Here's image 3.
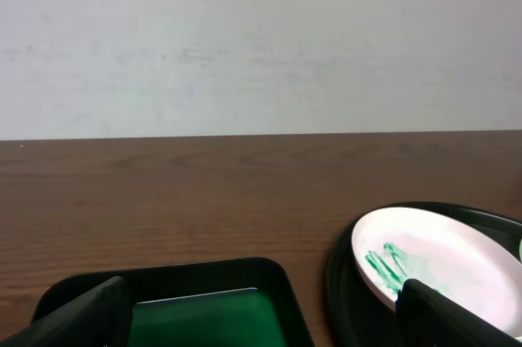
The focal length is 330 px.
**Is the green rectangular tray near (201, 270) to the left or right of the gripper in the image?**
Left

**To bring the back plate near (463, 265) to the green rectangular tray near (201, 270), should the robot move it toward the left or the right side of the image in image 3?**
Left

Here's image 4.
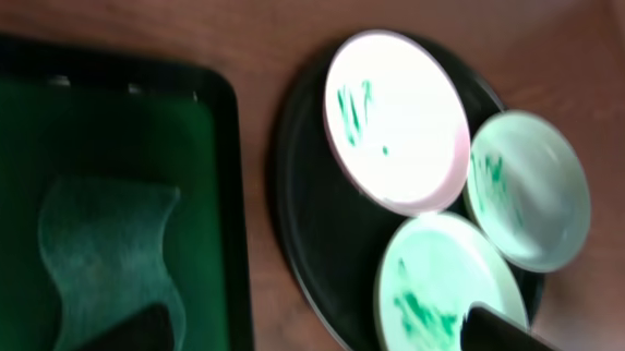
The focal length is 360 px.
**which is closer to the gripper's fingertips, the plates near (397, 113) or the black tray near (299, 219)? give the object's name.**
The black tray

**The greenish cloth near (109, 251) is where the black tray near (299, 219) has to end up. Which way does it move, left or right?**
Left

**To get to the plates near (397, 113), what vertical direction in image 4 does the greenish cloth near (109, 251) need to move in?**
Up

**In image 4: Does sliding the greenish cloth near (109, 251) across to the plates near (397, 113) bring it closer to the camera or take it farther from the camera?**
Farther

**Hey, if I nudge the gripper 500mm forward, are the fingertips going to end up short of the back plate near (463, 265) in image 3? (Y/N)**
N

